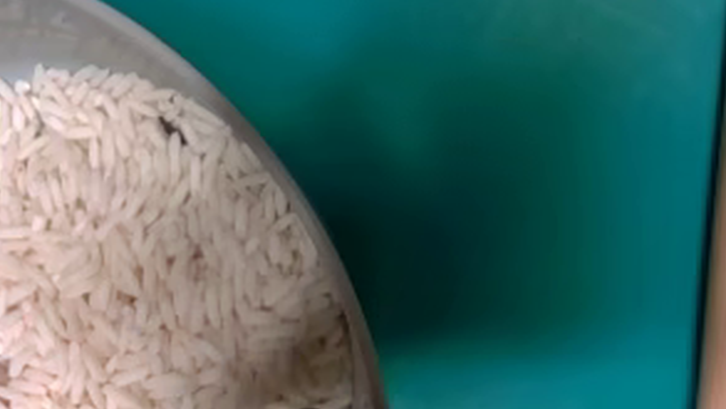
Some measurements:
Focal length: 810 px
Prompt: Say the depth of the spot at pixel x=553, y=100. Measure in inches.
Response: 4.9 inches.

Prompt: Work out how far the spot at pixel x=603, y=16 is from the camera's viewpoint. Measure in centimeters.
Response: 12.2 centimeters.

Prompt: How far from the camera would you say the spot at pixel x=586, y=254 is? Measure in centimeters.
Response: 12.7 centimeters.

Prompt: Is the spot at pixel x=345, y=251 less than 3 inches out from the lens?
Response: No.

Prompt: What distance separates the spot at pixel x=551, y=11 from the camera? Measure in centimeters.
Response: 12.3 centimeters.

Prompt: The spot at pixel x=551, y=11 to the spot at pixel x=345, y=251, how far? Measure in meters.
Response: 0.050 meters.

